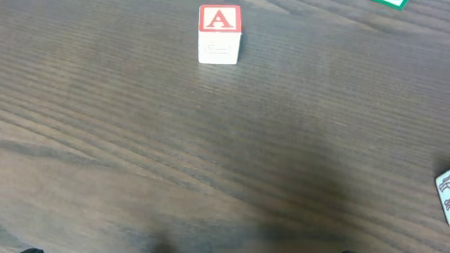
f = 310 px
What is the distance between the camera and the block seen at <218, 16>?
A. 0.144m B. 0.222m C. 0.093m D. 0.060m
B. 0.222m
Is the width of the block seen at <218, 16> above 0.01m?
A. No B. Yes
B. Yes
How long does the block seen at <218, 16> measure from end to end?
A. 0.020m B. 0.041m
B. 0.041m
